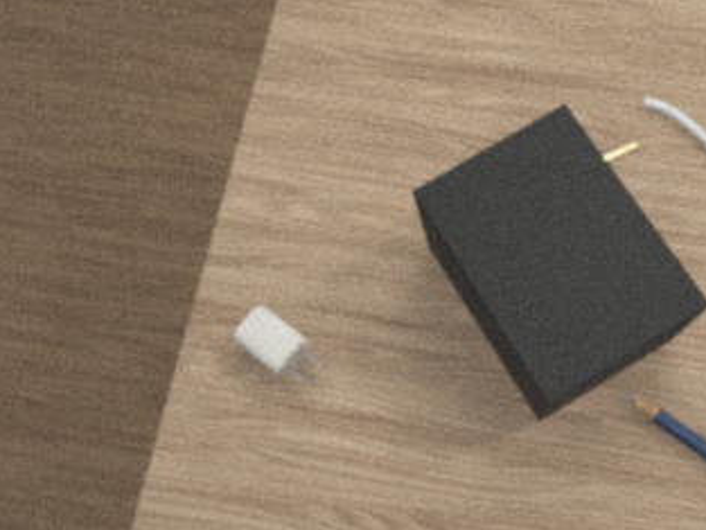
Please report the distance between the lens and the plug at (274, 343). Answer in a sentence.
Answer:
I'd say 37.2 centimetres.
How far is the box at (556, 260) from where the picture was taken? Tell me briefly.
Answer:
Around 29.7 centimetres.
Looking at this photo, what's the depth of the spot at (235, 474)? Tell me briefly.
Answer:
Depth: 37.3 centimetres.
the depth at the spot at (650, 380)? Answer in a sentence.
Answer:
It's 33.4 centimetres away.
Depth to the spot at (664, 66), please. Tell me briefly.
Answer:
40.5 centimetres from the camera.
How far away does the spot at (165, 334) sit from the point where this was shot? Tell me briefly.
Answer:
130.5 centimetres.
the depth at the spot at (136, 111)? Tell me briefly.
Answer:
Looks like 150.9 centimetres.
